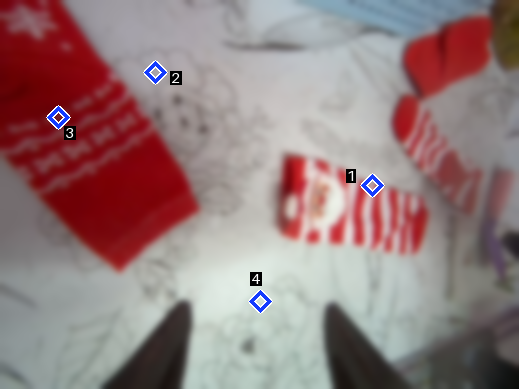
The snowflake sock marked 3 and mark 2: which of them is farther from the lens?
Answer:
mark 2
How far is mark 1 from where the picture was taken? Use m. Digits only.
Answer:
0.271
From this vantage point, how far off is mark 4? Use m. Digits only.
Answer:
0.211
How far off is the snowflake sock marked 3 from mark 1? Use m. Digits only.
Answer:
0.302
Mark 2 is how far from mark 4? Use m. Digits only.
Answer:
0.208
